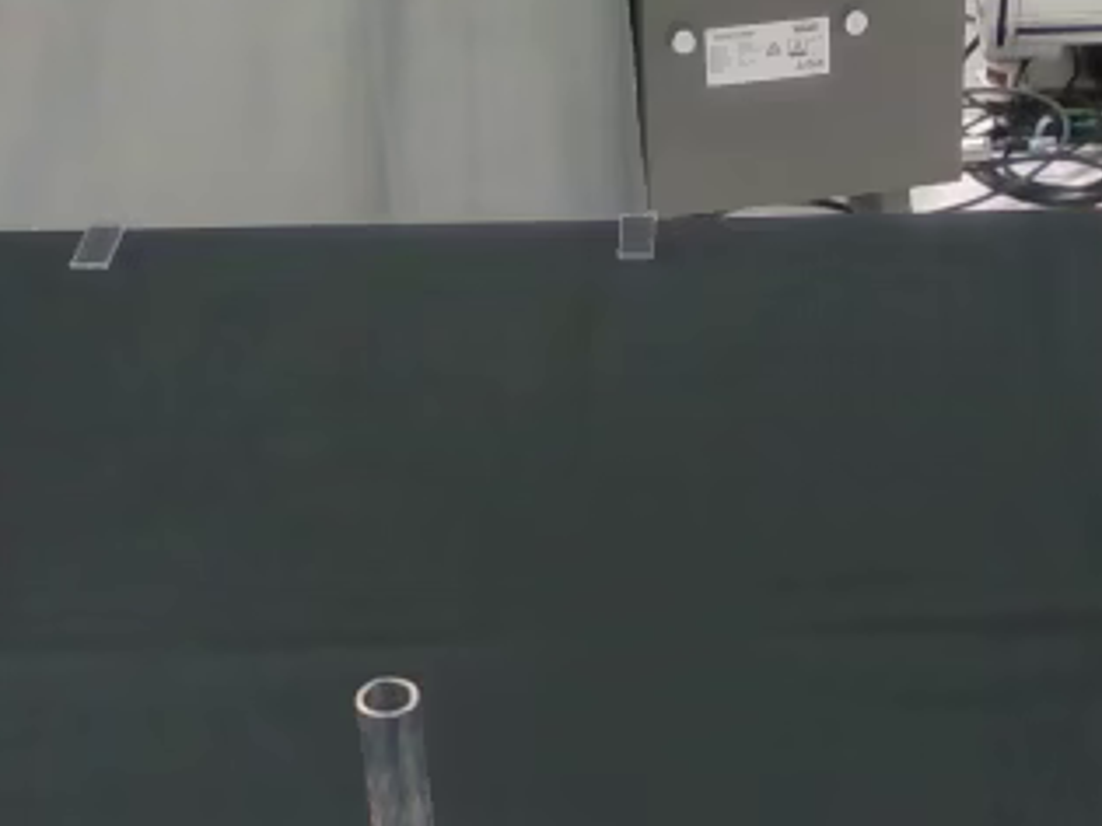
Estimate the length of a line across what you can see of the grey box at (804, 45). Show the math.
True size ≈ 29.8 cm
Edges: (641, 45), (960, 45)
Size in pixels = 960 - 641 = 319 px
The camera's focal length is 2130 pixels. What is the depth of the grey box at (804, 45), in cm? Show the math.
Distance from the camera = focal length · true size / size in pixels = 2130 · 29.8 / 319 = 199.0 cm
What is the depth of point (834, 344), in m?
0.970
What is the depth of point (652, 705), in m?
0.777
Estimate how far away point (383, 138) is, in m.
1.785
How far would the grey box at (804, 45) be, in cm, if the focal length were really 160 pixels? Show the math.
Distance from the camera = focal length · true size / size in pixels = 160 · 29.8 / 319 = 14.9 cm
